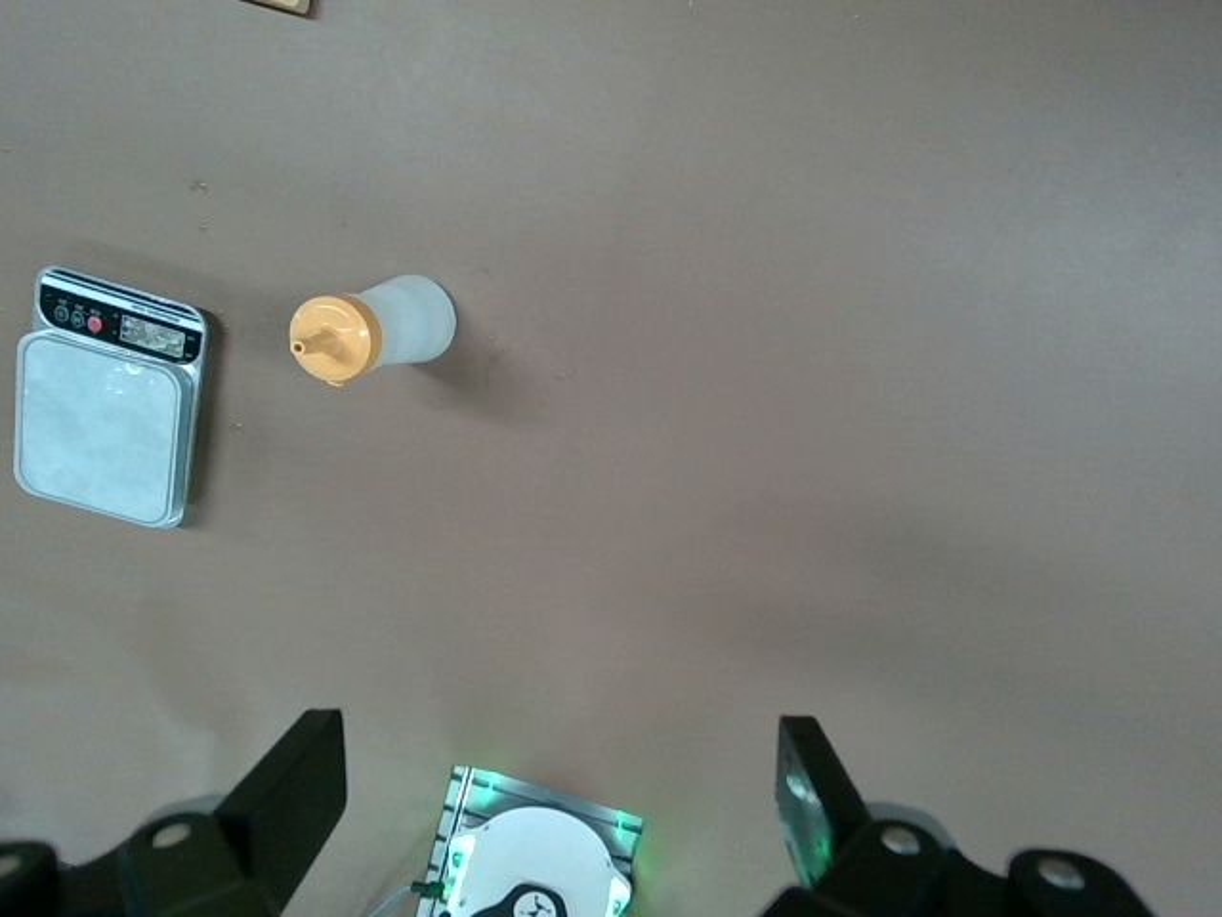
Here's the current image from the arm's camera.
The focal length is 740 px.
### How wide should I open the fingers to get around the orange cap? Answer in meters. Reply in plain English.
0.055 metres wide.

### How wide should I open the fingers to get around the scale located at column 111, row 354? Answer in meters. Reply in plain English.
0.152 metres wide.

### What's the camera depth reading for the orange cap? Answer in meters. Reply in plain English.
Looks like 0.450 metres.

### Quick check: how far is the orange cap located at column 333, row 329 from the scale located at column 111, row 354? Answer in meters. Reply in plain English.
0.294 metres

